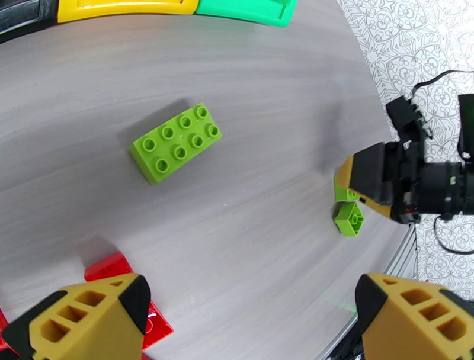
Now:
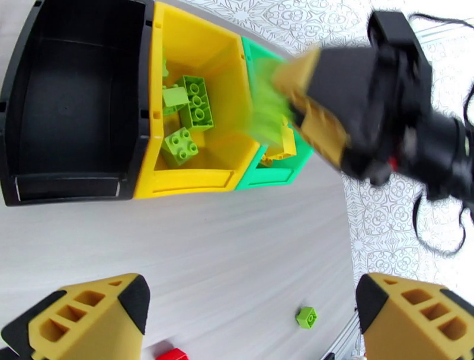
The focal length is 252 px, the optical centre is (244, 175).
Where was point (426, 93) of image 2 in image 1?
moved
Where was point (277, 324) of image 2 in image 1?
[307, 225]
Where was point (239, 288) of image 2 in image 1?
[233, 155]
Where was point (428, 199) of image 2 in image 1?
moved
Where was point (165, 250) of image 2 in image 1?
[105, 90]
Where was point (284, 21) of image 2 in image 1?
out of view
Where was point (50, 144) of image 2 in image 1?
out of view
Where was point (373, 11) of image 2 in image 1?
moved
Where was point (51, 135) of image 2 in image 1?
out of view
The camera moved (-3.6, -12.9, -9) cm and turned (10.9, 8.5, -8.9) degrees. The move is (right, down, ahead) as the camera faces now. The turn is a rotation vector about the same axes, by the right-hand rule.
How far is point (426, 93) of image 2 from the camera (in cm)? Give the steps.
Same point in image 1: it moved, so can't triangulate
Depth ≈ 10.5 cm
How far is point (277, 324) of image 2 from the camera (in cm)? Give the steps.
Same point in image 1: (307, 225)
Lens distortion: too large to triangulate
Depth ≈ 34.9 cm
